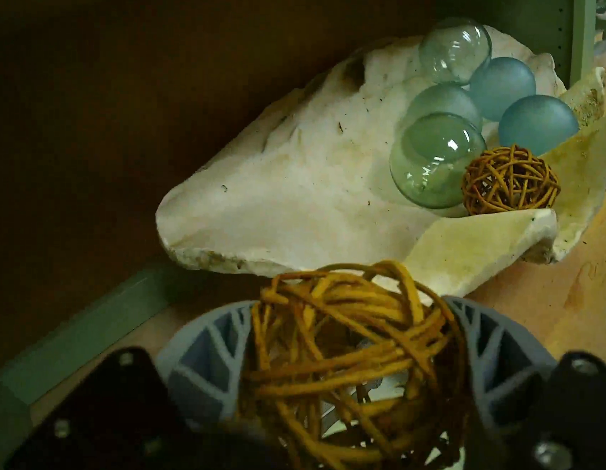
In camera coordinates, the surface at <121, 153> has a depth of 0.380m.
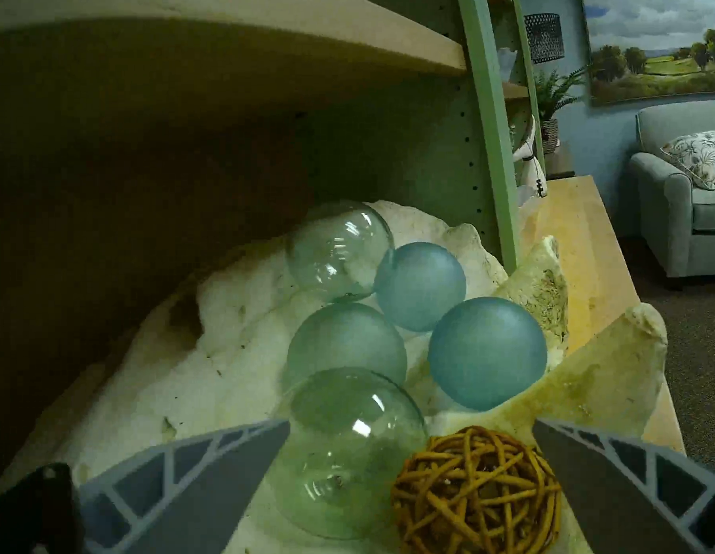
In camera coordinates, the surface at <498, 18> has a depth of 1.121m.
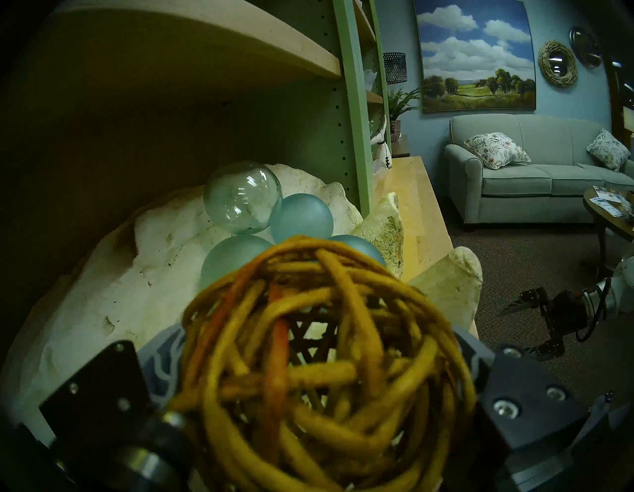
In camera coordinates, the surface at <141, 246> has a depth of 0.233m.
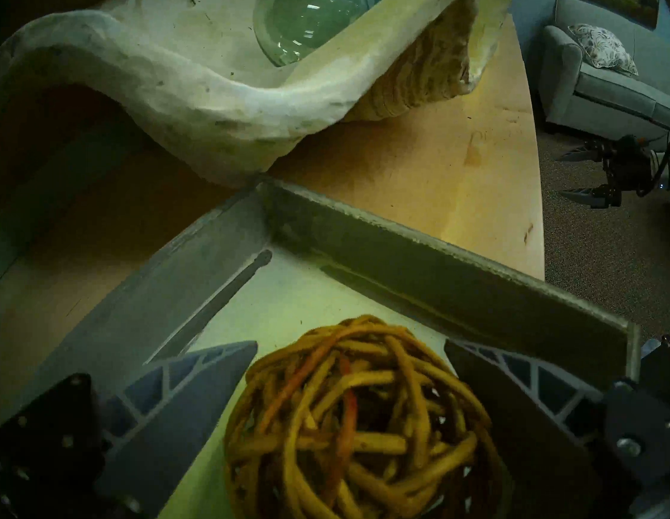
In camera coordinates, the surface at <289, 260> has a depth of 0.190m.
